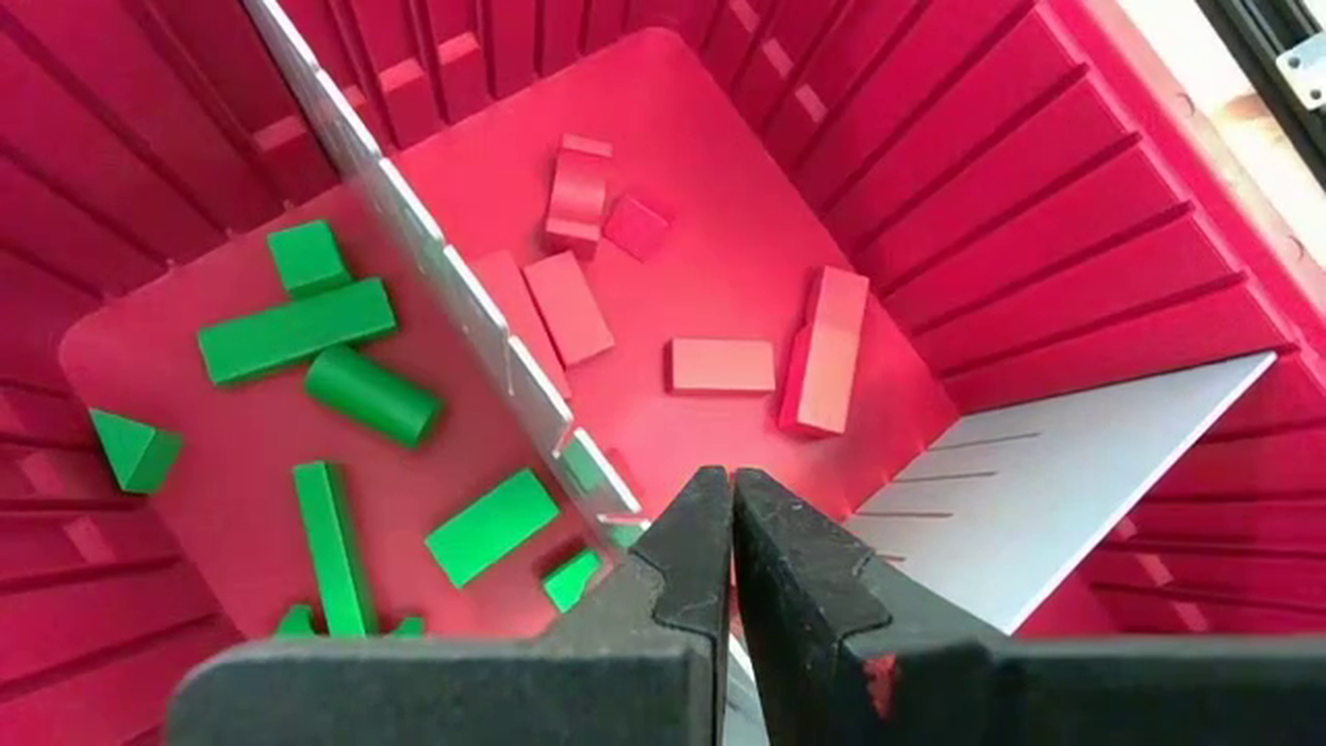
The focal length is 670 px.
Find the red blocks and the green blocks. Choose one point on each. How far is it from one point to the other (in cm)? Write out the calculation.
Red blocks: pixel (724, 367), depth: about 38.7 cm
Green blocks: pixel (311, 330), depth: about 34.5 cm
Offset in the image plane: about 21.7 cm
Depth offset = 38.7 - 34.5 = 4.2 cm
Straight-line distance = sqrt(offset in the image plane^2 + depth offset^2) = sqrt(21.7^2 + 4.2^2) = 22.1 cm
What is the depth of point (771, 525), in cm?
8.2
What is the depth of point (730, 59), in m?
0.415
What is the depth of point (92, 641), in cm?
23.2
